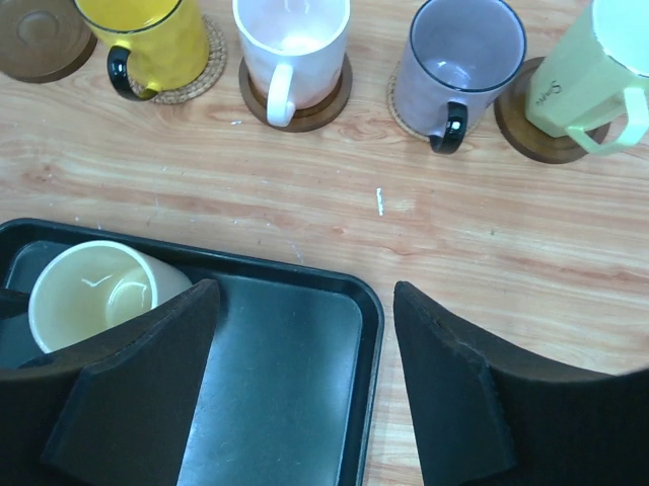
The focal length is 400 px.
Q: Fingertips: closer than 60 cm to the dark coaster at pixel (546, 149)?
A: Yes.
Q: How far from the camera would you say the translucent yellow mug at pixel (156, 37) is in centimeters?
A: 30.1 cm.
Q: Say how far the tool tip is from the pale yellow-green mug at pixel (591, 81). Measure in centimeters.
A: 28.2 cm.
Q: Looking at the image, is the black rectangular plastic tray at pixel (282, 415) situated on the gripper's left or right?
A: Left.
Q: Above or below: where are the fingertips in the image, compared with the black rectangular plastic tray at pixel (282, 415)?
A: Above.
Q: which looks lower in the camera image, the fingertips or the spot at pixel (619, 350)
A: The spot at pixel (619, 350).
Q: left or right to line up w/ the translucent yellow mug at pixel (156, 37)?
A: Left.
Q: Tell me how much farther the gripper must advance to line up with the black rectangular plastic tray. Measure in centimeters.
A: 1.8 cm.
